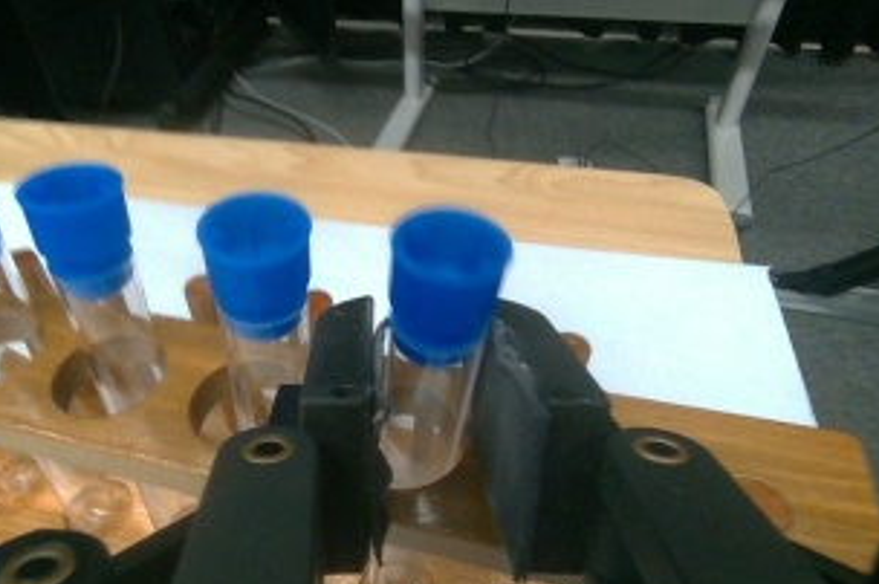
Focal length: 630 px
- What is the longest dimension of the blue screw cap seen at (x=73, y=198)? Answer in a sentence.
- I make the blue screw cap seen at (x=73, y=198) about 0.022 metres.
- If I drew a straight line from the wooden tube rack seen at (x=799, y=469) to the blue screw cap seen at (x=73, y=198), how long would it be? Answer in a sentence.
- It's about 0.130 metres.
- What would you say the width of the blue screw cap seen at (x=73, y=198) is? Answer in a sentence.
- I'd say 0.015 metres.
